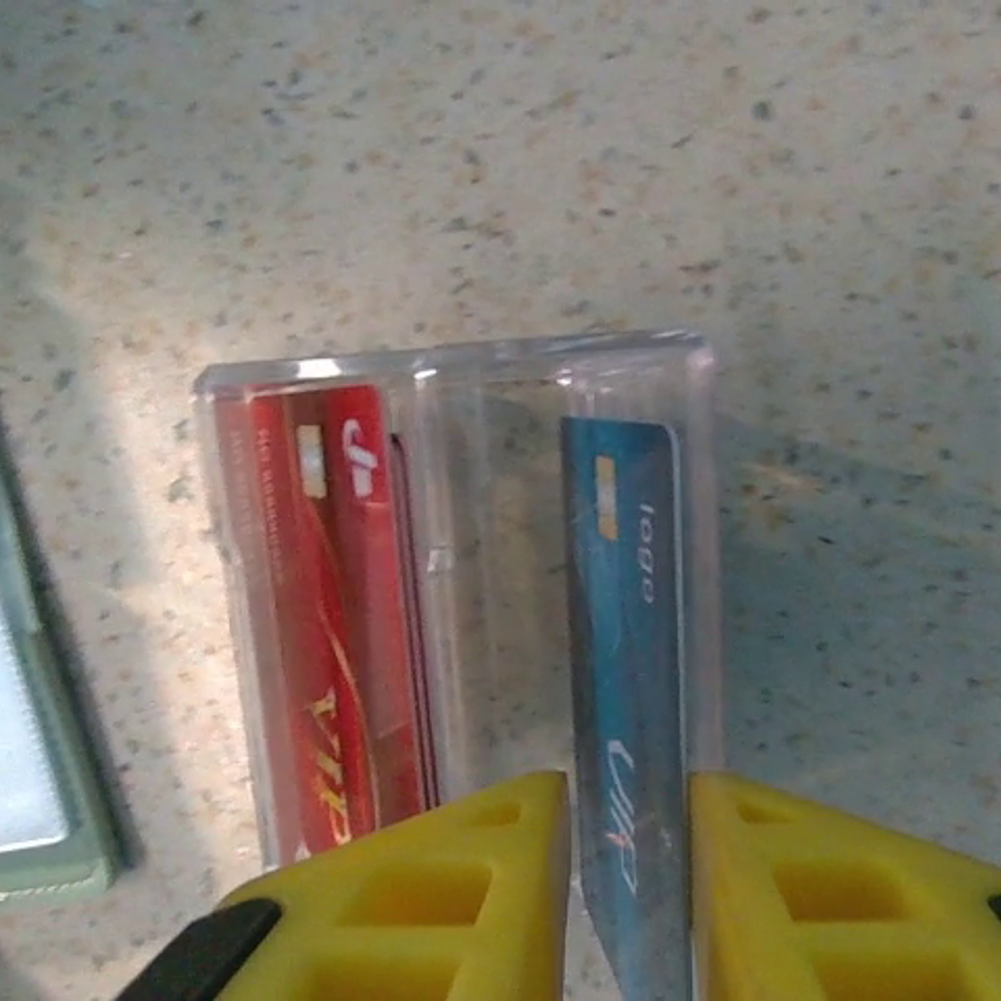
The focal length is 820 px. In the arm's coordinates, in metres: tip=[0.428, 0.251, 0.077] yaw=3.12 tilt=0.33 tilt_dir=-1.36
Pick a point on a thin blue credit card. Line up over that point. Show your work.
Thin blue credit card: pixel (620, 464)
Spot straight below the gripper: (634, 768)
Gap right in the image ≈ -0.002 m
Gap up in the image ≈ 0.038 m
Image right, in the arm's axes = (cos(yaw), sin(yaw)) = (cos(3.12), sin(3.12)) = (-1.000, 0.022)
Image up, in the arm's axes = (-sin(yaw), cos(yaw)) = (-0.022, -1.000)
Move = gap right · image right + gap up · image up = -0.002 · (-1.000, 0.022) + 0.038 · (-0.022, -1.000) = (0.001, -0.038) m
New position = tip + move = (0.428, 0.251) + (0.001, -0.038) = (0.429, 0.213) m
Distance to move = √(0.001² + (-0.038)²) = 0.038 m
Already lined up (within 0.02 m)? 0.038 ≥ 0.02, so no
